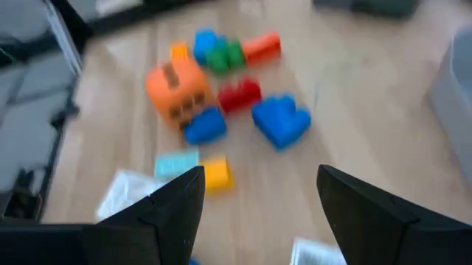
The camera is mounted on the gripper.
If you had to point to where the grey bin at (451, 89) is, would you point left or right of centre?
Right.
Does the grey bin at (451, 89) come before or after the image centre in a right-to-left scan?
Before.
